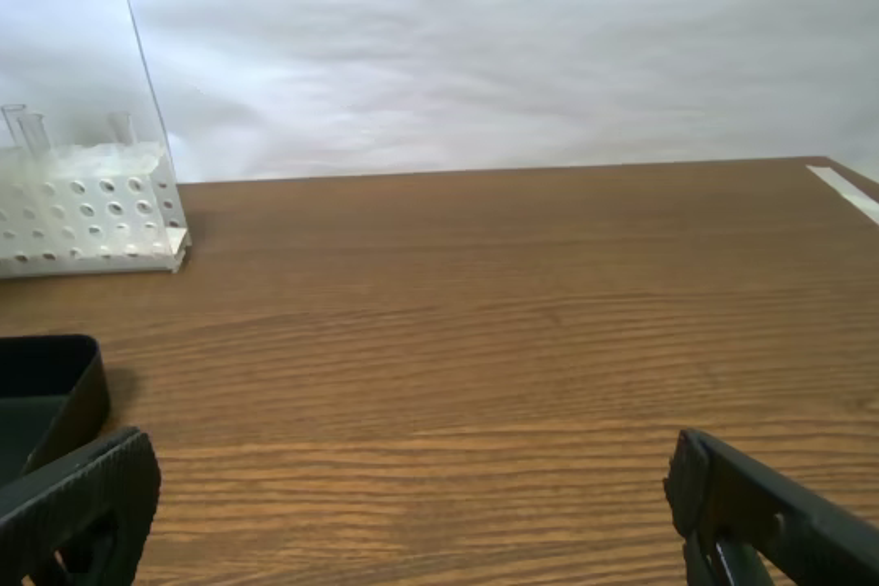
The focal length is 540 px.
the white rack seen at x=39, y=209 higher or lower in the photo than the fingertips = higher
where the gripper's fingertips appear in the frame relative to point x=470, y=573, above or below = above
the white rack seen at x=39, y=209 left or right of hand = left
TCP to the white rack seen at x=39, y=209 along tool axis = 12 inches
